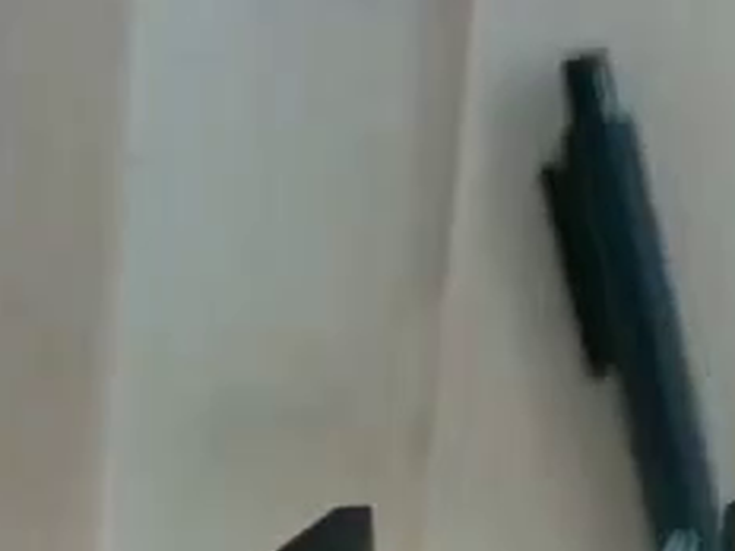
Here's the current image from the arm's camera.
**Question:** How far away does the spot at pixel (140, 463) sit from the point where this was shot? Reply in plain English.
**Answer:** In this image, the depth of the spot at pixel (140, 463) is roughly 14.5 cm.

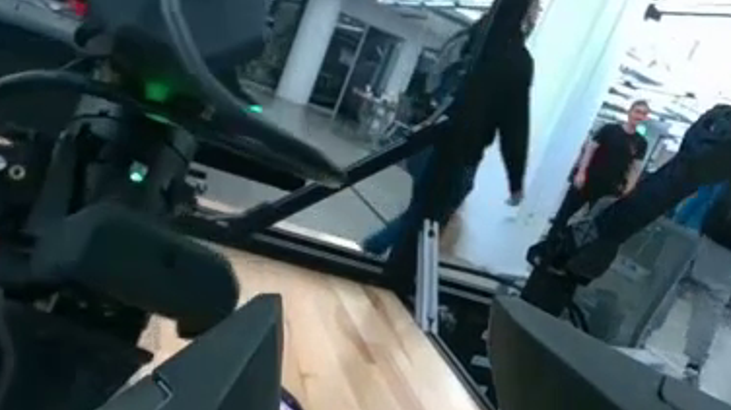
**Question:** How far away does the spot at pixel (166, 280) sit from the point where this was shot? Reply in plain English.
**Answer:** In this image, the depth of the spot at pixel (166, 280) is roughly 18.8 cm.

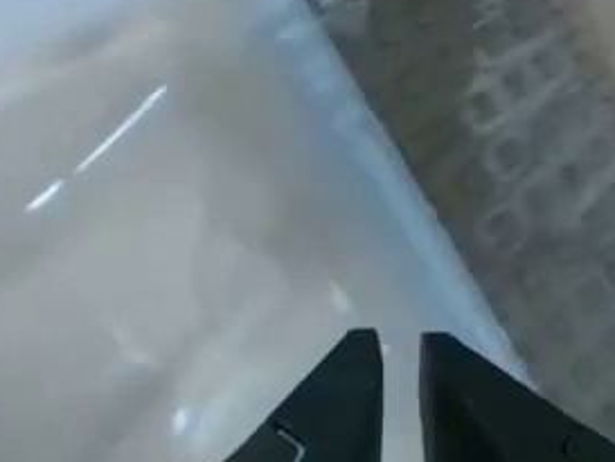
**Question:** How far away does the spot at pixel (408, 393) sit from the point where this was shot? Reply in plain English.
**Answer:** In this image, the depth of the spot at pixel (408, 393) is roughly 19.3 cm.

